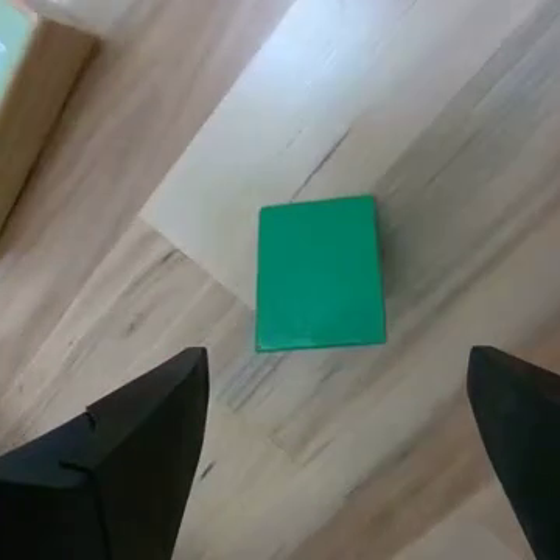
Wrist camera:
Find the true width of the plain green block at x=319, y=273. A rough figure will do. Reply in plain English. The true width of the plain green block at x=319, y=273 is 3 centimetres.
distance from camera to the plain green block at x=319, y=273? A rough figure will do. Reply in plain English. The picture puts the plain green block at x=319, y=273 at a depth of 12 centimetres.
